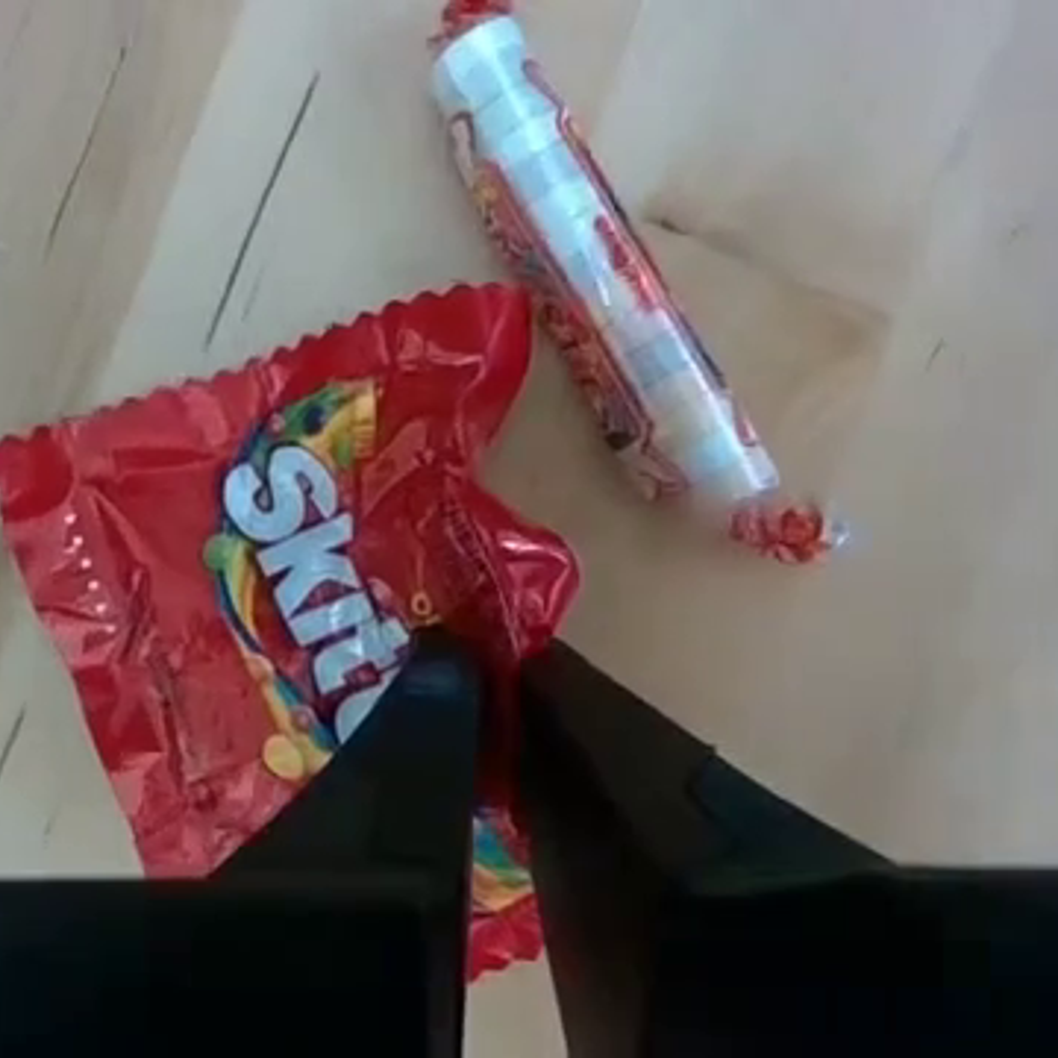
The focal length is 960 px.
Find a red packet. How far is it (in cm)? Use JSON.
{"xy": [254, 518], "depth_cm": 10.6}
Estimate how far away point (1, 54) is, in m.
0.113
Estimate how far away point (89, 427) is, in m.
0.107
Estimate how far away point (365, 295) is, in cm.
11.5
